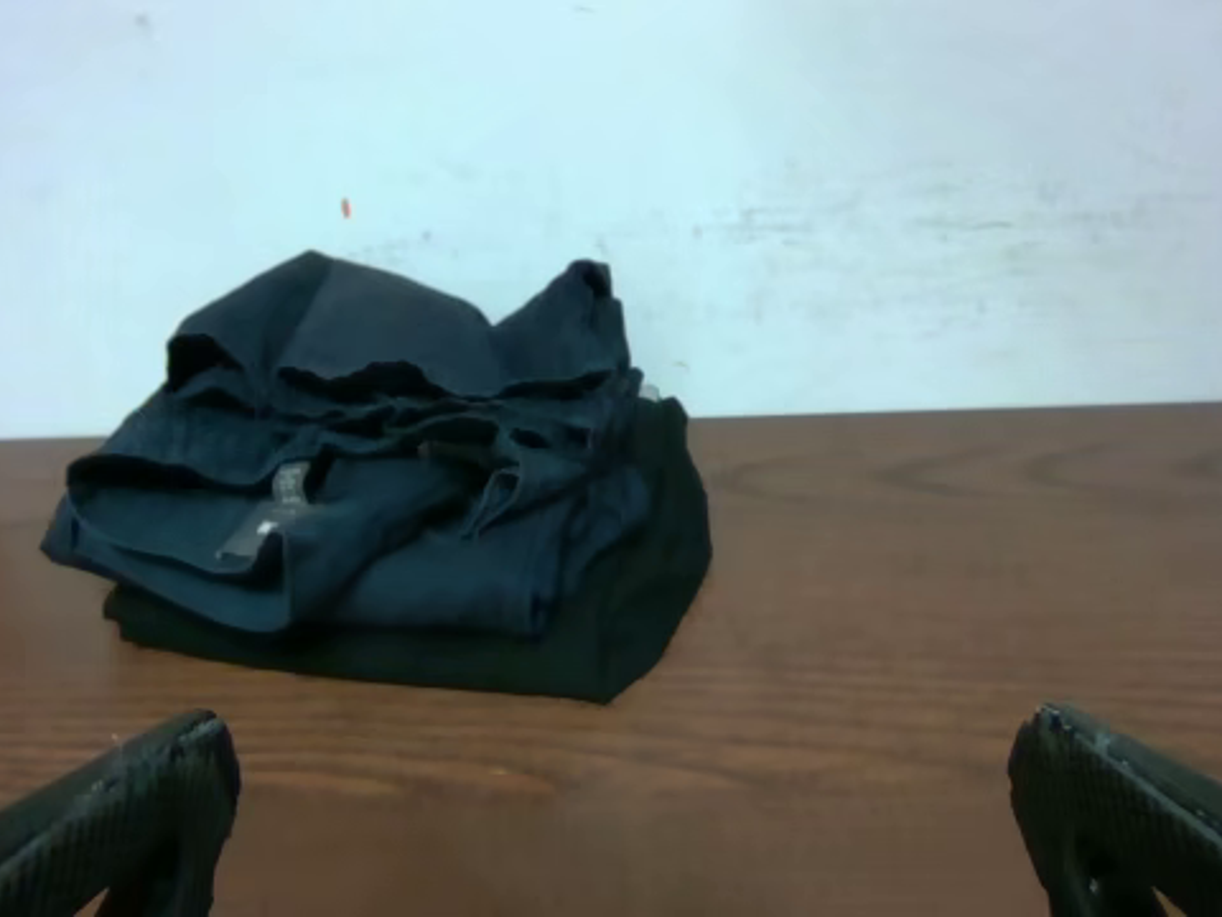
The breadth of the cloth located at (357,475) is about twenty-three centimetres.
